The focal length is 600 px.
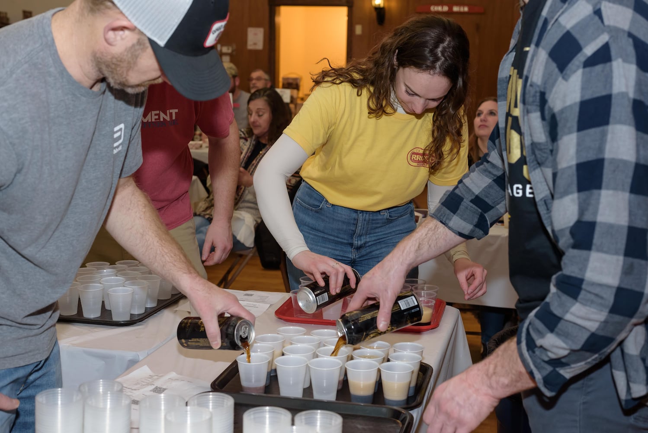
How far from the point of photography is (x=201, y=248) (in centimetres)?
402

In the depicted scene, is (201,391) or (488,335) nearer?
(201,391)

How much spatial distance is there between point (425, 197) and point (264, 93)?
4.28m

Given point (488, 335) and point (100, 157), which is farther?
point (488, 335)

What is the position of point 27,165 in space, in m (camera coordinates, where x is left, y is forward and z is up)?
(0.53, 1.08, 0.09)

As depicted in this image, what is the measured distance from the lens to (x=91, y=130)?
3.97ft

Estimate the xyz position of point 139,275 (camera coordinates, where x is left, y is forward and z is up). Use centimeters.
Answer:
(60, 196, -19)

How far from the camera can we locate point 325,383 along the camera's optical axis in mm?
1301

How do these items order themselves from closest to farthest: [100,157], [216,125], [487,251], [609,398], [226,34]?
[609,398]
[100,157]
[216,125]
[487,251]
[226,34]

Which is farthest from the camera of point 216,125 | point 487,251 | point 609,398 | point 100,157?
point 487,251

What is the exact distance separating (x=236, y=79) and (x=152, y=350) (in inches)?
222

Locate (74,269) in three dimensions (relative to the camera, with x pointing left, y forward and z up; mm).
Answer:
(540, 1309, -116)

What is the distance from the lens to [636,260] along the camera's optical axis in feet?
2.85

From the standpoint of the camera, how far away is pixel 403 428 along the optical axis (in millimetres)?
1146

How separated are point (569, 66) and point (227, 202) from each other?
172 centimetres

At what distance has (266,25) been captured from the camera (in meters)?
9.34

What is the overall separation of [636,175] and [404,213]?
132 cm

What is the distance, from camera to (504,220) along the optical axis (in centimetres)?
347

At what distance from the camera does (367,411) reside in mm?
1220

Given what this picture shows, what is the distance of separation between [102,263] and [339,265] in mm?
943

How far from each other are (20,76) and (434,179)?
1.44 m

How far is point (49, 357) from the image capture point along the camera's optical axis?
4.56ft

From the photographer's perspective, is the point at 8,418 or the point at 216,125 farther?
the point at 216,125
